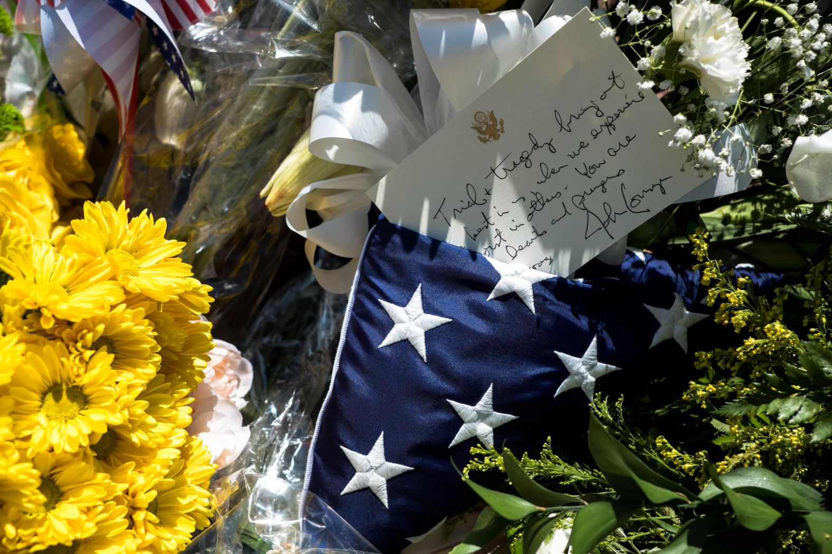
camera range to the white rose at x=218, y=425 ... 50.5 centimetres
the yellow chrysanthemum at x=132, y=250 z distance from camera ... 41.9 centimetres
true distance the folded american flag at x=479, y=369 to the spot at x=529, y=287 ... 5.8 centimetres
